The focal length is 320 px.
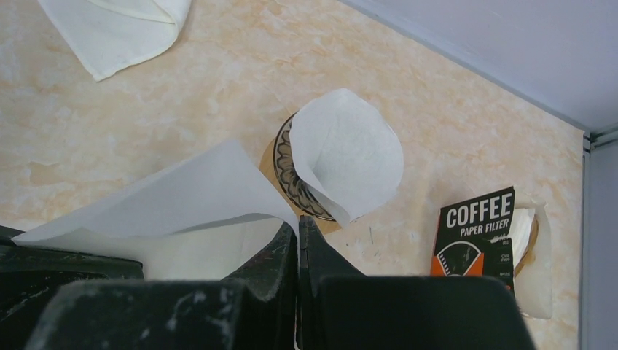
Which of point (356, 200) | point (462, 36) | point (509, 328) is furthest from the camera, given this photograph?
point (462, 36)

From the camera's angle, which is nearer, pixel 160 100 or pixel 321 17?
pixel 160 100

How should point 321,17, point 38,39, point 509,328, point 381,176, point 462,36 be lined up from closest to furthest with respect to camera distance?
point 509,328 < point 381,176 < point 38,39 < point 321,17 < point 462,36

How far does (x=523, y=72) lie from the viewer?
23.43 inches

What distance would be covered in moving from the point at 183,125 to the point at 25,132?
0.577 feet

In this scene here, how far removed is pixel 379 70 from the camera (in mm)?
534

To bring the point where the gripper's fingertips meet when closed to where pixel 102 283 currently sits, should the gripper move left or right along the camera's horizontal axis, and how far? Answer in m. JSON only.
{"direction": "left", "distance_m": 0.018}

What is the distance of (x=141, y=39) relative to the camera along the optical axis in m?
0.436

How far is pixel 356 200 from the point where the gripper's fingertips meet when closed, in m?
0.107

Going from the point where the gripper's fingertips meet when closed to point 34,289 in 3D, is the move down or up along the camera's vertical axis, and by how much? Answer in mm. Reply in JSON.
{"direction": "down", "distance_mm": 17}

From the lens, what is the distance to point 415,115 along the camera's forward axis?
0.526 metres

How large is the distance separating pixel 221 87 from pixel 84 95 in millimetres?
172

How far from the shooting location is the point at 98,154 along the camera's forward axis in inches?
15.06

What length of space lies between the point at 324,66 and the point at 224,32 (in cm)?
16.2

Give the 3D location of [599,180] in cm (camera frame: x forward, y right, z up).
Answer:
(61.2, 57.0, -0.7)

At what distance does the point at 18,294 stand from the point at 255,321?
0.108m

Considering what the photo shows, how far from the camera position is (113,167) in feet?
1.257

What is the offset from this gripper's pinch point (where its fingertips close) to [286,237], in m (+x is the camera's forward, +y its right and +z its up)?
(-0.038, -0.004, -0.001)

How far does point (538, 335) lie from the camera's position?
0.468 metres

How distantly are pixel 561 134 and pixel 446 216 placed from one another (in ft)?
1.165

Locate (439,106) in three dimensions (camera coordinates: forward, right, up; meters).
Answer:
(0.546, 0.227, 0.123)

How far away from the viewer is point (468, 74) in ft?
1.928

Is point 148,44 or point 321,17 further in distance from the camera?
point 321,17

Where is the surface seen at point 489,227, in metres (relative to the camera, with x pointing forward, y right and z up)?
(0.379, 0.218, -0.061)

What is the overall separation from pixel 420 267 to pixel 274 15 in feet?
1.481

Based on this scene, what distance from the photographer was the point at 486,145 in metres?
0.548
